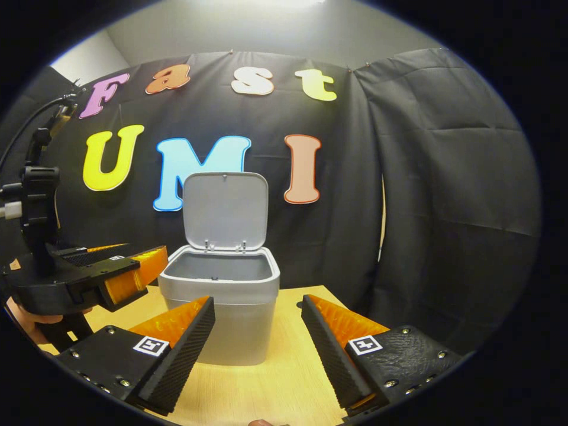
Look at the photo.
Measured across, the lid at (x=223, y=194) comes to 18.7 cm.
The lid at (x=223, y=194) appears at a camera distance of 39.1 cm.
